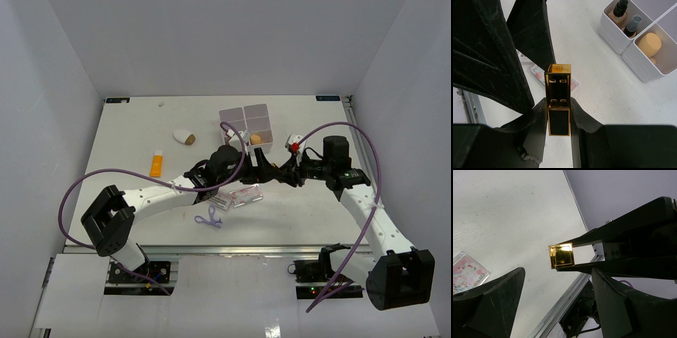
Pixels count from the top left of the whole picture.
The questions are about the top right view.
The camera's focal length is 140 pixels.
Prompt: To pick up the tan-orange sponge located at (649, 42), how wide is it across (cm)?
Response: 4.0

